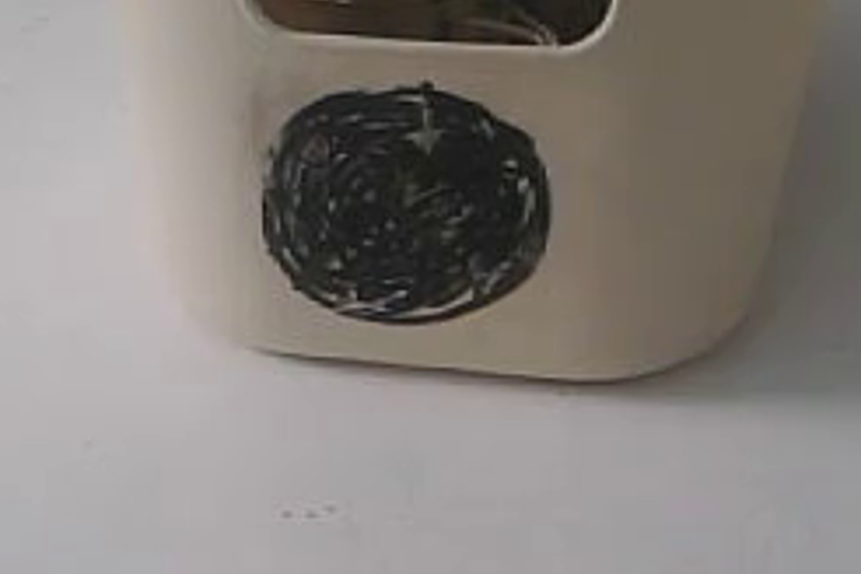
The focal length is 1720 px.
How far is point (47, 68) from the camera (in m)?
0.58
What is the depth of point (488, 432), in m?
0.41
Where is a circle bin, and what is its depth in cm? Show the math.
Position in the image: (540, 211)
Edges: (124, 47), (813, 47)
Size in pixels = 813 - 124 = 689 px
Real size ≈ 15.1 cm
Depth = focal length × real size / size in pixels = 1720 × 15.1 / 689 = 37.7 cm
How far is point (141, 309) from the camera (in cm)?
45.9
